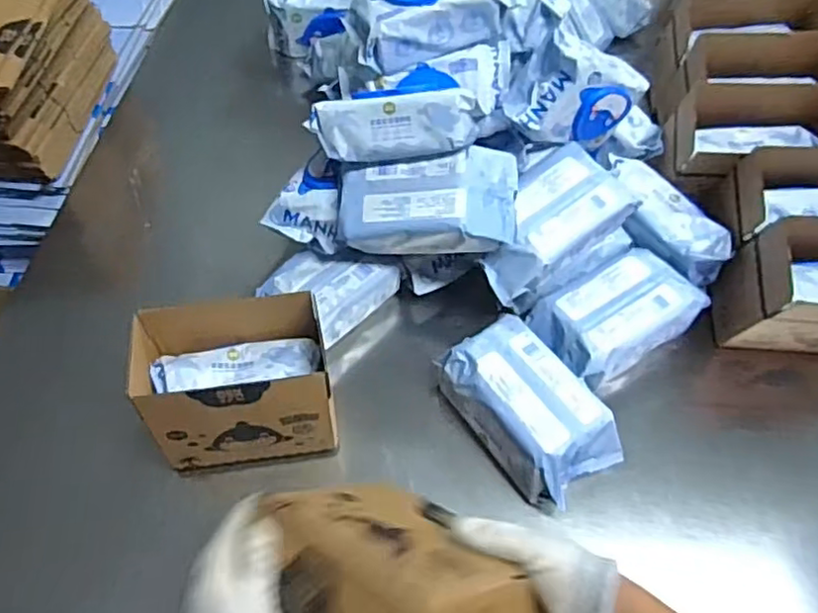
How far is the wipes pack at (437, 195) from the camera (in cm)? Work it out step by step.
Opposite edges: (339, 207), (515, 198)
Real span ≈ 20.2 cm
Span in the image = sqrt((515 - 339)^2 + (207 - 198)^2) = 176 px
Focal length ≈ 630 px
Depth = focal length * real span / span in the image = 630 * 20.2 / 176 = 72.3 cm
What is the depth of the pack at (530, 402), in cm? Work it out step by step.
Opposite edges: (471, 337), (585, 477)
Real span ≈ 20.0 cm
Span in the image = sqrt((585 - 471)^2 + (477 - 337)^2) = 181 px
Depth = focal length * real span / span in the image = 630 * 20.0 / 181 = 69.6 cm
